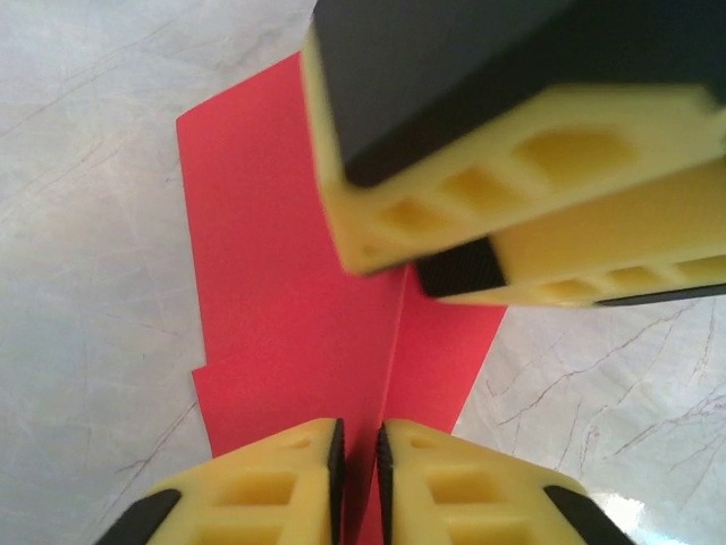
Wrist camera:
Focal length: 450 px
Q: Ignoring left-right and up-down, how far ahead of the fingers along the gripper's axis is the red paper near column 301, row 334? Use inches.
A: 1.6 in
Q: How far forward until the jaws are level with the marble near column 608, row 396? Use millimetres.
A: 36 mm
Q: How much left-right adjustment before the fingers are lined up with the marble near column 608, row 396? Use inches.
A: 3.0 in to the right
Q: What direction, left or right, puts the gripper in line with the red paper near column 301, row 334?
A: Left
